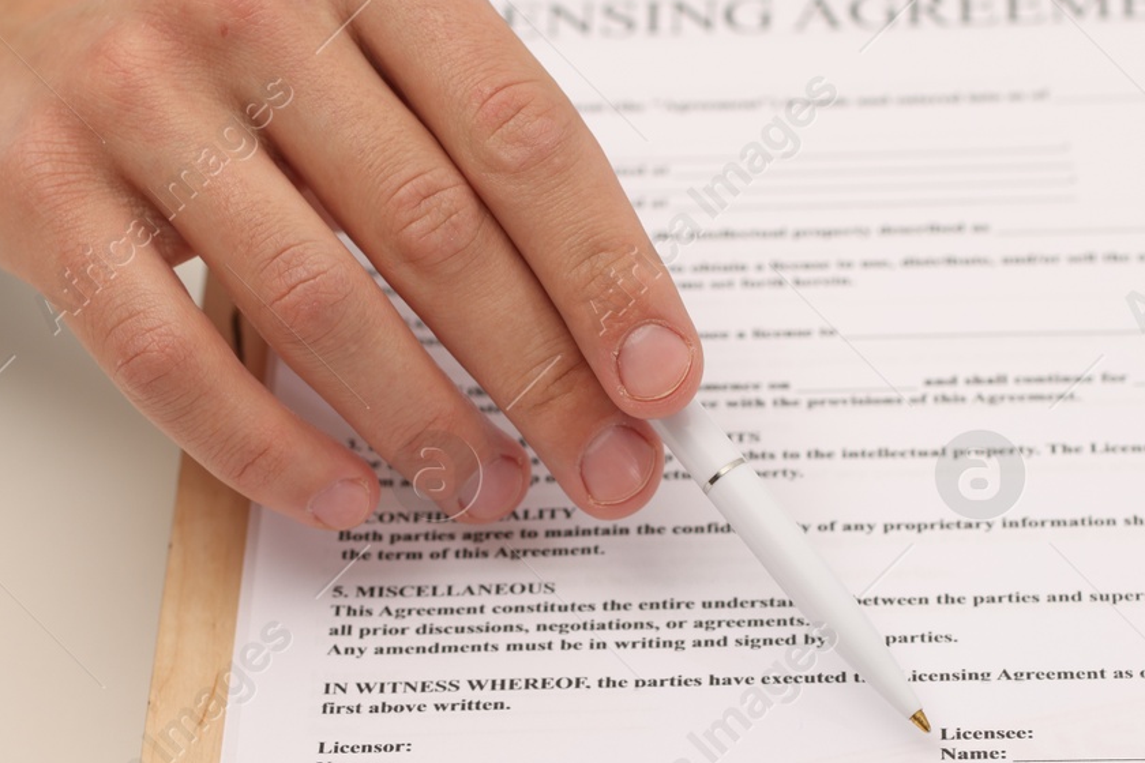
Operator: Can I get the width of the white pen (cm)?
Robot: 0.8
